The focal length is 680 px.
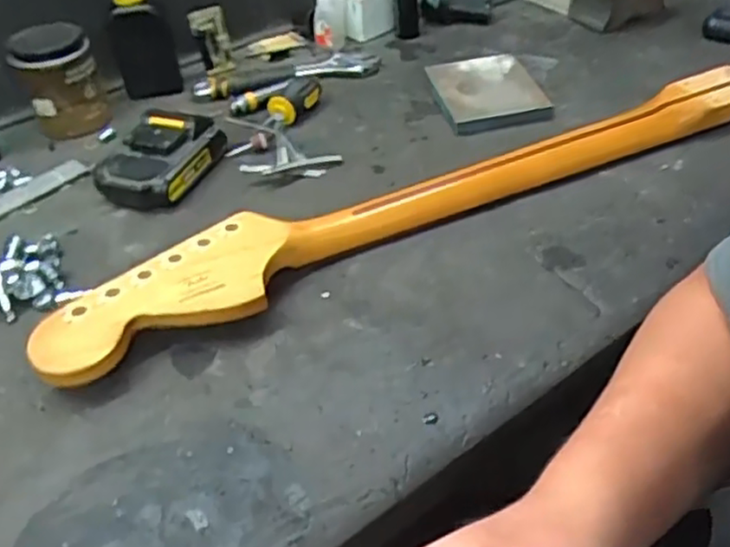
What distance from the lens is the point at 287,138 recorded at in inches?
25.27

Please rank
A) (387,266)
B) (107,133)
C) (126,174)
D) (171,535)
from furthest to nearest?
(107,133), (126,174), (387,266), (171,535)

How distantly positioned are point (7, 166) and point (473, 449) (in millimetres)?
514

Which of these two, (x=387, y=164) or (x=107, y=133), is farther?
(x=107, y=133)

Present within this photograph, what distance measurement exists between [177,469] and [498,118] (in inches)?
16.71

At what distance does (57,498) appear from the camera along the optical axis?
393mm

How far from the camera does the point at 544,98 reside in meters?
0.648

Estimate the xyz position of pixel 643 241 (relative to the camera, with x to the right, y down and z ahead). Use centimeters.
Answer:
(21.1, -2.5, 50.5)

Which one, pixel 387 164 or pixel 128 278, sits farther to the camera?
pixel 387 164

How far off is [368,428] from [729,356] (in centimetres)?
21.2

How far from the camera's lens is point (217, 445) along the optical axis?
413 mm

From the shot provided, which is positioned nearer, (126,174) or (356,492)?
(356,492)

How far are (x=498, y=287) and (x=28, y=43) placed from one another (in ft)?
1.609

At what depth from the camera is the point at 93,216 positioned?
1.962 ft

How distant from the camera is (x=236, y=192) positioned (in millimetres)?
607

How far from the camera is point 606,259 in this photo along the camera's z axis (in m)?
0.499

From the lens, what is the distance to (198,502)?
0.388 metres

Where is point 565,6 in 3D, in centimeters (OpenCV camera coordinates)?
(24.2, -32.3, 81.3)

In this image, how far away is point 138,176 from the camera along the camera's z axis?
1.926 ft

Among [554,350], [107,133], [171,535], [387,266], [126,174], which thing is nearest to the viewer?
[171,535]

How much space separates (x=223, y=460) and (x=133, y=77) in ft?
1.683

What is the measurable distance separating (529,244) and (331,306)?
0.161 m

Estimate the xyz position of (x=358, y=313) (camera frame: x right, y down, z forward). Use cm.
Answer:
(-0.4, 2.8, 48.1)
